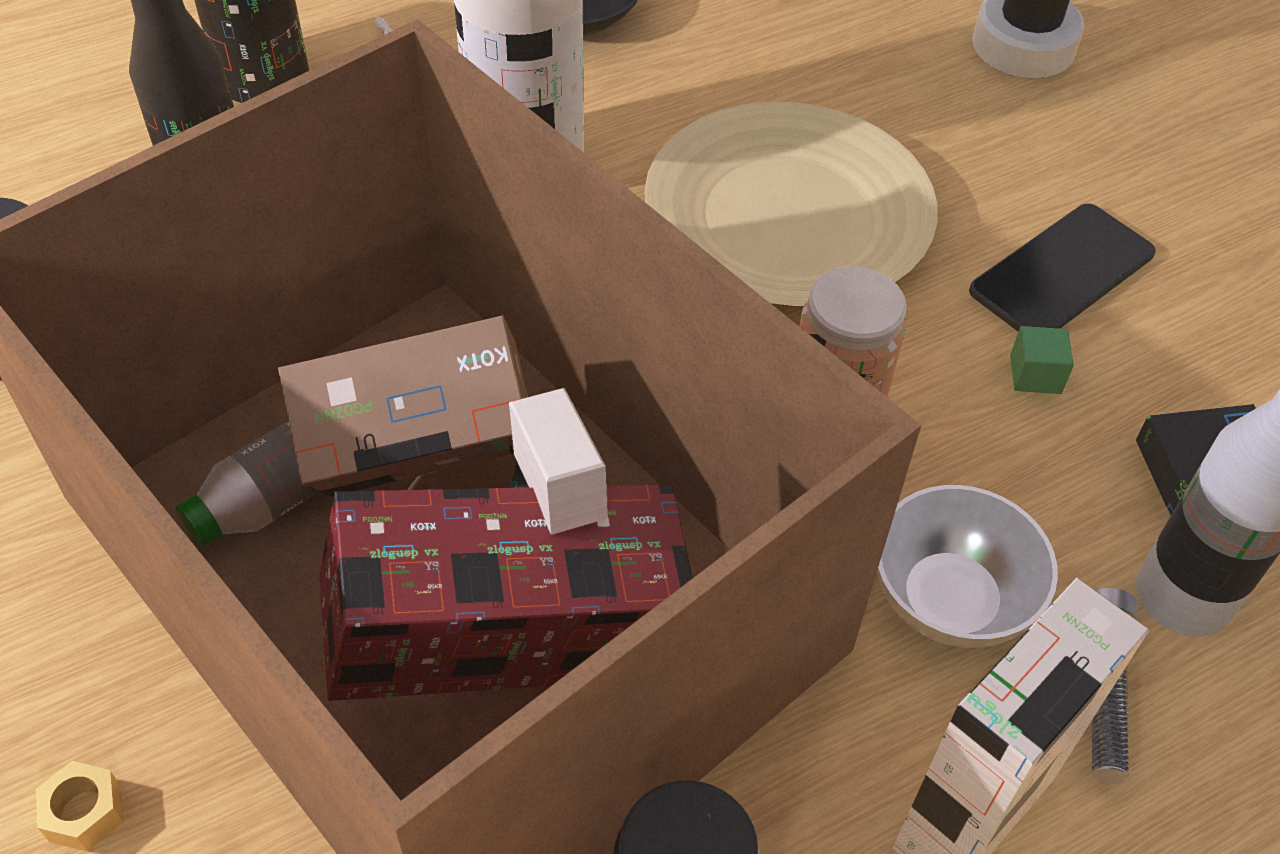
Operator: Guess how far the bottle located at (247, 489) is from the lens. Use a full sentence.
Robot: From the viewpoint of this photo, the bottle located at (247, 489) is 32.8 in away.
Operator: Depth to the block located at (559, 460), please. Use a full sentence.
Robot: The block located at (559, 460) appears at a camera distance of 26.2 in.
Operator: Which one is deeper in the image, pixel (588, 35) or the phone located at (1062, 270)? Use a full sentence.
Robot: Of the phone located at (1062, 270) and pixel (588, 35), the more distant from the viewpoint is pixel (588, 35).
Operator: Find the depth of pixel (1228, 165). Tell me briefly.
Robot: In camera coordinates, pixel (1228, 165) has a depth of 43.3 in.
Operator: From where the camera is, is pixel (831, 435) the more distant one compared to pixel (422, 181)? Reply YES or NO.
Robot: NO
Operator: Tell me the distance from the camera to the bowl located at (966, 566). Use a full sentence.
Robot: The bowl located at (966, 566) appears at a camera distance of 34.0 in.
Operator: the depth at pixel (437, 29)? Tell me briefly.
Robot: Pixel (437, 29) lies at roughly 46.4 in from the camera.
